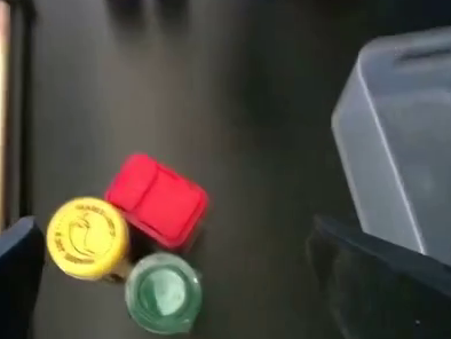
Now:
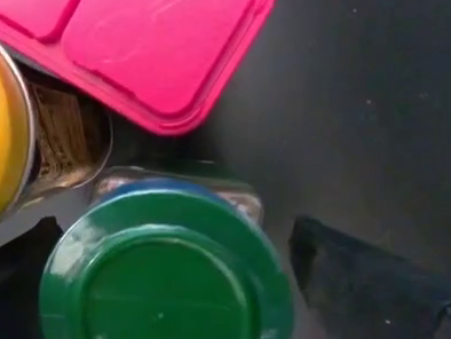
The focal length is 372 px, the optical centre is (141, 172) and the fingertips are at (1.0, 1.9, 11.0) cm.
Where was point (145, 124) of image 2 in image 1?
[162, 242]
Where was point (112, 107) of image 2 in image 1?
[151, 235]
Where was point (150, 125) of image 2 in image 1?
[164, 243]
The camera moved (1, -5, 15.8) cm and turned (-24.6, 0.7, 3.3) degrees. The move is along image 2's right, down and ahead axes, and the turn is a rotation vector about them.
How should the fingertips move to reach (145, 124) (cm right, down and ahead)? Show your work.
In image 1: (162, 242)
Lens distortion: small
With the camera's turn undone = (162, 242) rotated by (24.6, -0.7, -3.3) degrees = (157, 79)
Shift in y = 79 - 124 = -45 px
Pixels from centre = 79 - 172 = -93 px
Depth = (focal length * move down - pixels from centre * move ahead) / shift = (372 * (-5) - (-93) * 15.8) / (-45) = (-1860 - (-1469.4)) / (-45) = -390.6 / (-45) = 8.7 cm
Right of the camera = (x - centre x) * depth / focal length = (145 - 141) * 8.7 / 372 = 0.1 cm
Down from the camera = (y - centre y) * depth / focal length = (124 - 172) * 8.7 / 372 = -1.1 cm
Offset = (right, down, depth) - fingertips = (0.1, -1.1, 8.7) - (1.0, 1.9, 11.0) = (-0.9, -3.0, -2.3) cm
Between the fingers? no
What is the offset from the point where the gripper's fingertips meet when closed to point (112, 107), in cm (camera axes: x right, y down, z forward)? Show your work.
In image 1: (151, 235)
Lens distortion: small, but there's too little parallax to triangulate reliably
Estimated depth ~ 9.0 cm
Right of the camera = (x - centre x) * depth / focal length = (112 - 141) * 9.0 / 372 = -0.7 cm
Down from the camera = (y - centre y) * depth / focal length = (107 - 172) * 9.0 / 372 = -1.6 cm
Offset = (right, down, depth) - fingertips = (-0.7, -1.6, 9.0) - (1.0, 1.9, 11.0) = (-1.7, -3.5, -2.0) cm
Between the fingers? no
